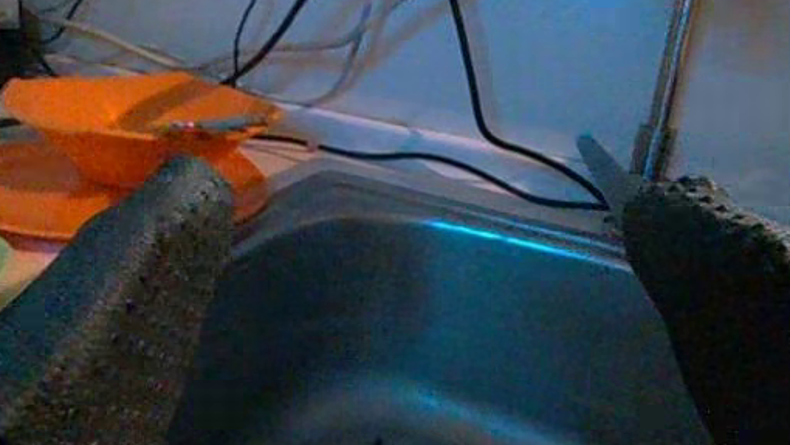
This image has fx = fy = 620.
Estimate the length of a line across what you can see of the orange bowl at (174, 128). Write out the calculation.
Real size ≈ 14.4 cm
Opposite edges: (42, 133), (266, 126)
Size in pixels = √((266 - 42)² + (133 - 126)²) = 224 px
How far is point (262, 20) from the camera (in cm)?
58.9
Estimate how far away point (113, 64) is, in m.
0.680
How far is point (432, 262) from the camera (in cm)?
47.4
